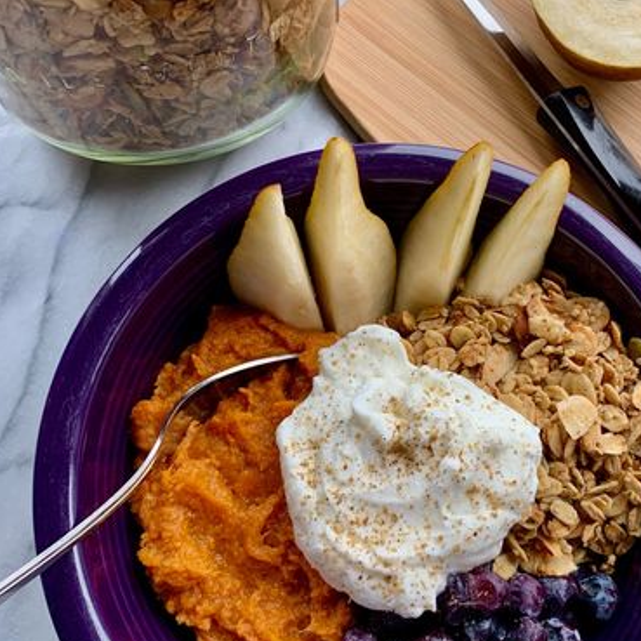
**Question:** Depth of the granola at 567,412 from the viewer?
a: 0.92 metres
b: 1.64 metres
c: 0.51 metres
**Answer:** c

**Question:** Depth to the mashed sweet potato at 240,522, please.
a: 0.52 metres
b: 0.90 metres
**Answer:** a

